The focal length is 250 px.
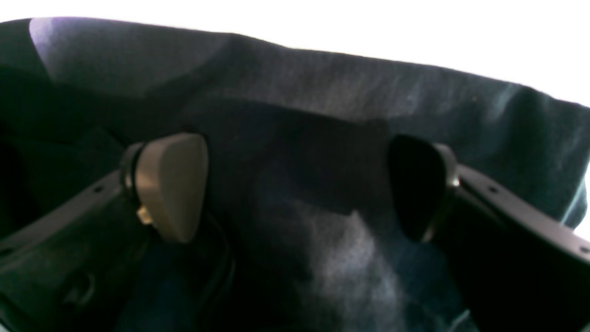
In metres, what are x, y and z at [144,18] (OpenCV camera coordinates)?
(-0.067, -0.065, 0.110)

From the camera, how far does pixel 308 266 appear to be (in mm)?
90

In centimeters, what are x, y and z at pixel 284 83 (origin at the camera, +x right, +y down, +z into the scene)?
(-0.4, -2.9, 8.8)

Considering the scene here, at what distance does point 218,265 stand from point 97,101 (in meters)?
0.07

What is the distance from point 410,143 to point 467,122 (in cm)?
2.6

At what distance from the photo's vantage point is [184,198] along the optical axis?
7.5cm

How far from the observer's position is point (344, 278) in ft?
0.30

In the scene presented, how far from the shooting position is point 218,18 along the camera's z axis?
0.11 m

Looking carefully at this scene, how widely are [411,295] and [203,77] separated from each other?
0.11 m

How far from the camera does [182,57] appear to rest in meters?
0.09

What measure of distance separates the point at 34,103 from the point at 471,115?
0.16 m

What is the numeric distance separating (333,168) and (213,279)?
0.06 metres

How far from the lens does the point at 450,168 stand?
2.58 inches

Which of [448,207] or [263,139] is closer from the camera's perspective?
[448,207]

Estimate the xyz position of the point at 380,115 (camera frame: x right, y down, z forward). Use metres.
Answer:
(0.030, -0.018, 0.089)

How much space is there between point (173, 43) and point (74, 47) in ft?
0.12

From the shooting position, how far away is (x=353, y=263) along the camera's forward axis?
0.302 feet

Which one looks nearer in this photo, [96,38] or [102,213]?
[102,213]

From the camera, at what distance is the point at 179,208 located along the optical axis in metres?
0.07

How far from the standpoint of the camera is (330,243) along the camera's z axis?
0.09m

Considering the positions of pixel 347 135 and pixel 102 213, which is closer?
pixel 102 213
